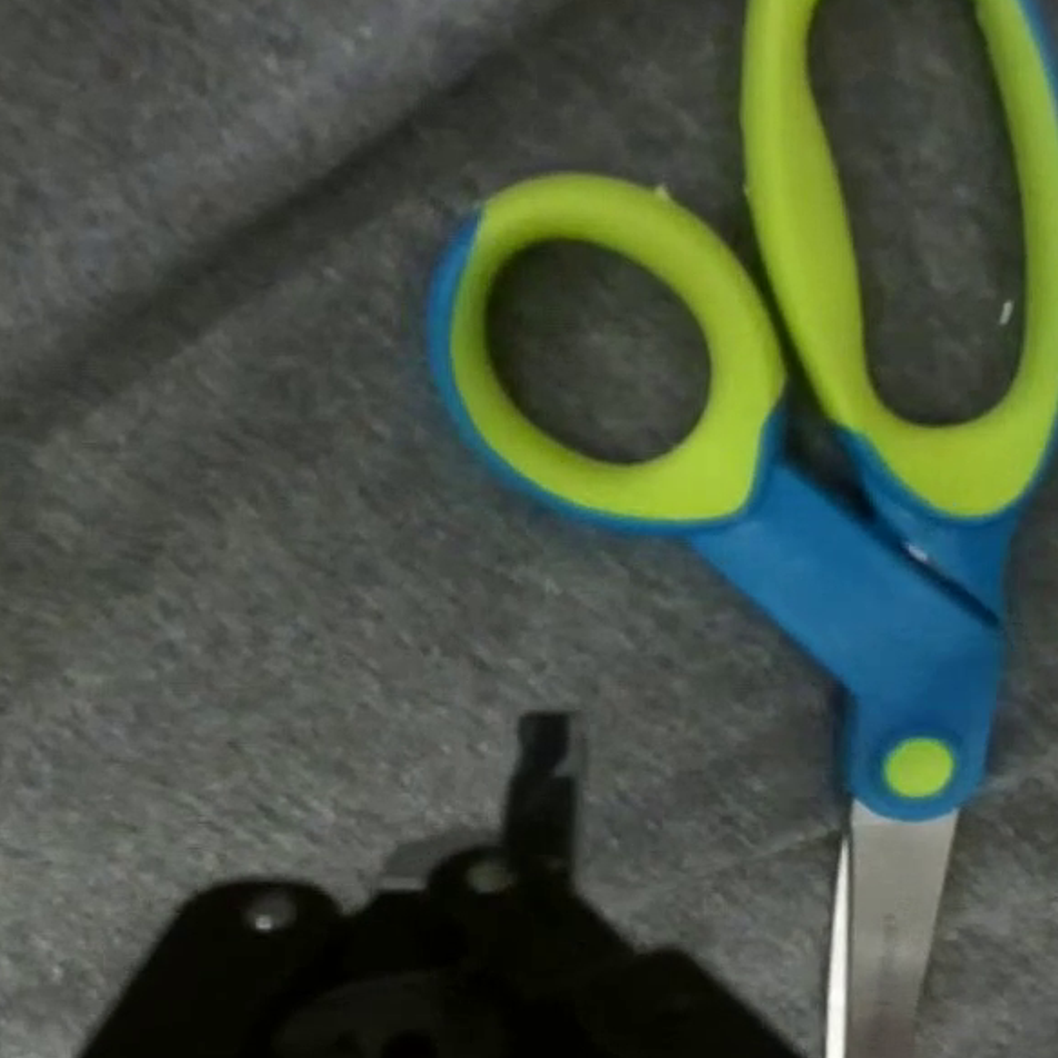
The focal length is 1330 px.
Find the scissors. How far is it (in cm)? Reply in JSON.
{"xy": [871, 570], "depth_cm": 17.6}
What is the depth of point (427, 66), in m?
0.159
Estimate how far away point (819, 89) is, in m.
0.162
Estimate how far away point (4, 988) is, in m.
0.215
